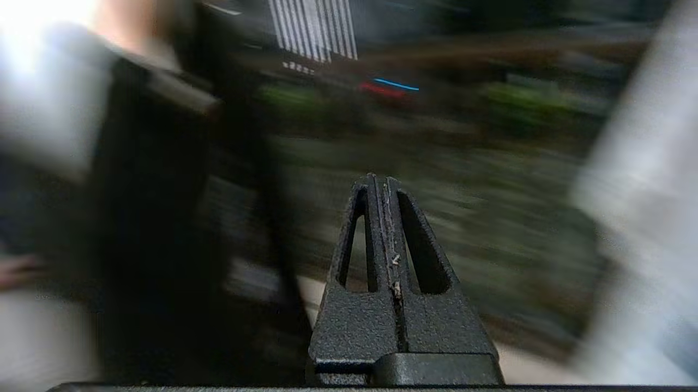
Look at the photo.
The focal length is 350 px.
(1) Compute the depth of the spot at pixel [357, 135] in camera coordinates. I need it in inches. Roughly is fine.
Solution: Approximately 37in.
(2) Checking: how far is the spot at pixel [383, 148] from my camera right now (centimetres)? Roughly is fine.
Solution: Approximately 91cm.
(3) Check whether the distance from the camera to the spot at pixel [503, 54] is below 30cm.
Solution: No.
